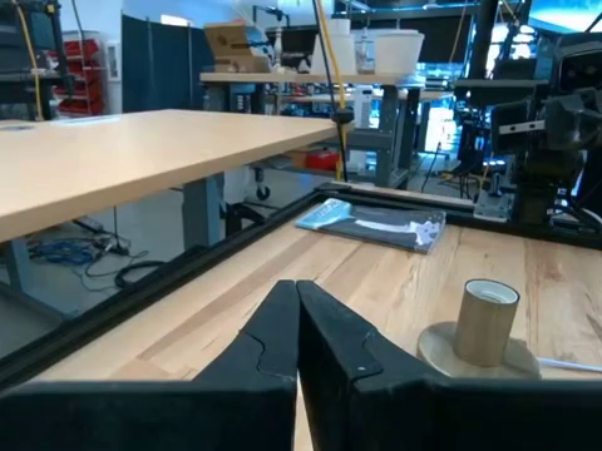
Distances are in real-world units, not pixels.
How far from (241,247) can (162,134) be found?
455 millimetres

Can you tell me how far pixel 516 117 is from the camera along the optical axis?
0.534 meters

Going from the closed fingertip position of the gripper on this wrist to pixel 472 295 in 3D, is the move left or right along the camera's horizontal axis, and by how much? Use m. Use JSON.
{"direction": "right", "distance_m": 0.137}

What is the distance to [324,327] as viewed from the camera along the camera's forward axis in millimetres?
78

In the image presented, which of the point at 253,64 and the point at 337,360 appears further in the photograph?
the point at 253,64

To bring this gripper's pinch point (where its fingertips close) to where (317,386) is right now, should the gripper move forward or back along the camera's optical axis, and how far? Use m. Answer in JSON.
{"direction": "back", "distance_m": 0.028}

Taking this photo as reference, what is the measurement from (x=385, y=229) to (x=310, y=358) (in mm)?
607

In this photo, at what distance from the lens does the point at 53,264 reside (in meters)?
2.212

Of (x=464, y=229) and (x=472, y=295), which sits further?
(x=464, y=229)

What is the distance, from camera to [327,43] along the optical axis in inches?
44.28

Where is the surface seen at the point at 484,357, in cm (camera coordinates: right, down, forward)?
(14.7, 10.7, 33.8)

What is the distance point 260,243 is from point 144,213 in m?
2.725

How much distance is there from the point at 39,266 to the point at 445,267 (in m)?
2.344

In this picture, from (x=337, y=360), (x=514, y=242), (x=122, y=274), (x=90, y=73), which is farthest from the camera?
(x=90, y=73)

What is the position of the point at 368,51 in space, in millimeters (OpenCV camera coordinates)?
(374, -985, 2349)

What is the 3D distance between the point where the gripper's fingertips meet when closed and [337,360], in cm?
4.2

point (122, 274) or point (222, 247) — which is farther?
point (122, 274)

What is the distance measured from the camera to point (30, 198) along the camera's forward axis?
1.425 ft

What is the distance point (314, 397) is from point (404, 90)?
2.509m

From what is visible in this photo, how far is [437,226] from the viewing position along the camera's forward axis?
69.4 cm

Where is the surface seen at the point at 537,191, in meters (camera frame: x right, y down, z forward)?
(0.369, -0.054, 0.671)

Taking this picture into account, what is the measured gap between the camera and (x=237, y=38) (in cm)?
246.4

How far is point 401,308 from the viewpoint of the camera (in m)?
0.469

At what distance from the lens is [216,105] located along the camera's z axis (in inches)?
113.09

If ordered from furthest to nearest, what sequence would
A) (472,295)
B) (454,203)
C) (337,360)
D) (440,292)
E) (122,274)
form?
1. (122,274)
2. (454,203)
3. (440,292)
4. (472,295)
5. (337,360)

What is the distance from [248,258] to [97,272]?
192.4cm

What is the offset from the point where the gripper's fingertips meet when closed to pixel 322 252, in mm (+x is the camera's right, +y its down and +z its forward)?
(31, 20, 496)
